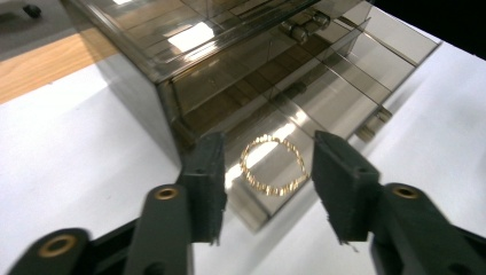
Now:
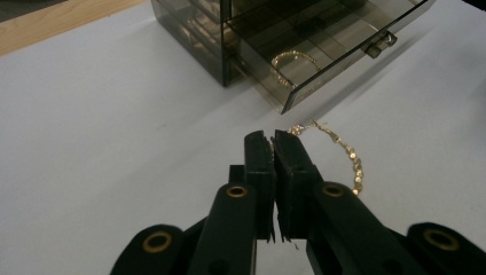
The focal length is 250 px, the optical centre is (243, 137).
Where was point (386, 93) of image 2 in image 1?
[382, 169]
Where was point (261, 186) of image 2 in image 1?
on the gripper
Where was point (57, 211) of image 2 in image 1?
out of view
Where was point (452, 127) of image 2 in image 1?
[463, 213]
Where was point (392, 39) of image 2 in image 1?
[386, 114]
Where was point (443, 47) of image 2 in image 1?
[438, 103]
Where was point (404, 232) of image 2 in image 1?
out of view
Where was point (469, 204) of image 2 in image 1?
out of view
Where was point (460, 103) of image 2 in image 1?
[467, 177]
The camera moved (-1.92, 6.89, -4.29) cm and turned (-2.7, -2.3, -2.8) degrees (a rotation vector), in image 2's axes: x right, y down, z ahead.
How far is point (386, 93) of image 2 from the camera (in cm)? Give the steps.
Same point in image 1: (382, 169)
Lens distortion: small
Without the rotation = (382, 169) rotated by (2.7, 2.3, 2.8) degrees = (393, 165)
Parallax in y = 165 - 93 = 72 px
Pixels from centre = 165 - 137 = 28 px
Depth = (focal length * move down - pixels from centre * move ahead) / parallax = (250 * 6.89 - 28 * (-4.29)) / 72 = (1722.5 - (-120.12)) / 72 = 1842.62 / 72 = 25.6 cm
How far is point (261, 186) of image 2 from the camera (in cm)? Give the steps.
Same point in image 1: it moves with the camera, so can't triangulate
Depth ≈ 7.7 cm
